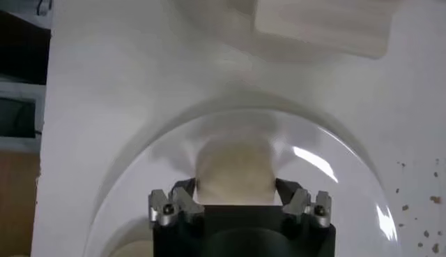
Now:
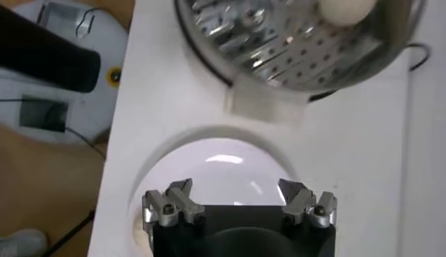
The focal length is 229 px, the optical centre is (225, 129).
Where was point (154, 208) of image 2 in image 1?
on the gripper
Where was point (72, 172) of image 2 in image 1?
hidden
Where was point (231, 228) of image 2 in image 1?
on the gripper
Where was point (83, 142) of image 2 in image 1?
hidden
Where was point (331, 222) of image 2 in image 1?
on the gripper
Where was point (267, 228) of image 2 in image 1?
on the gripper
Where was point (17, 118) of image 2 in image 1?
out of view
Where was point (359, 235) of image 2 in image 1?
out of view
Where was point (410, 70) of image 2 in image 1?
out of view
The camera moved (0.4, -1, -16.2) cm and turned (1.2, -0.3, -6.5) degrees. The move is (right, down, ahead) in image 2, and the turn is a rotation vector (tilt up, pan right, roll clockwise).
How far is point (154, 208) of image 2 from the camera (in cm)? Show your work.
Match in image 1: it moves with the camera, so can't triangulate
Depth ≈ 15.6 cm
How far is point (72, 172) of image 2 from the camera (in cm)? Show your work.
Match in image 1: hidden, so can't triangulate
Depth ≈ 111.4 cm
